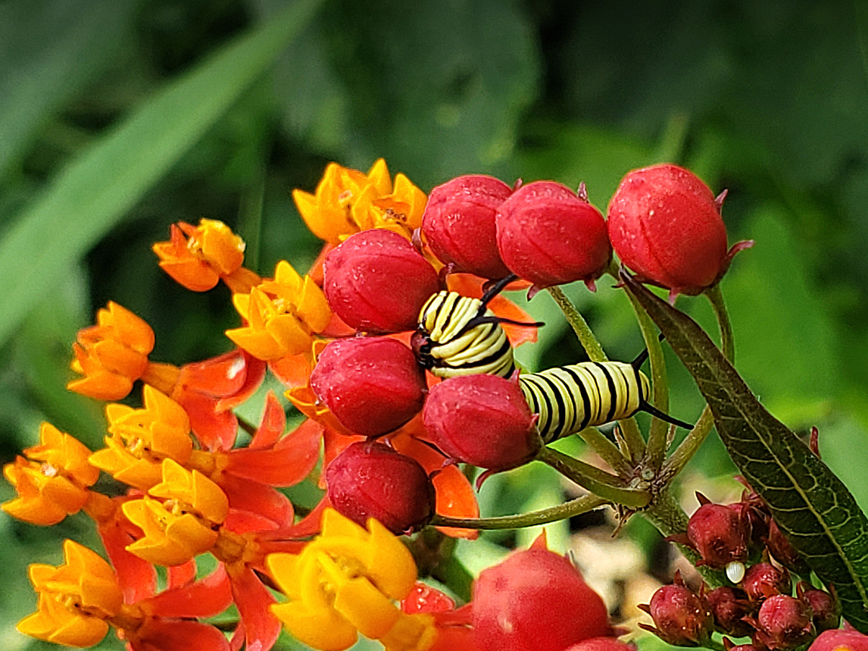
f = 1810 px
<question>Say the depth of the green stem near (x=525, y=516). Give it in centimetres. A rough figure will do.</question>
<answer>around 12 centimetres</answer>
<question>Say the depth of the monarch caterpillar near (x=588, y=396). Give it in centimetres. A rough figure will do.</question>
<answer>around 12 centimetres</answer>
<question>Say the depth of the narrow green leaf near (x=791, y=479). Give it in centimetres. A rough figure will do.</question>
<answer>around 12 centimetres</answer>
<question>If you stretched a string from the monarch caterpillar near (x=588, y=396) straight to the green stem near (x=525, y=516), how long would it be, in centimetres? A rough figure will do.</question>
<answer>around 1 centimetre</answer>
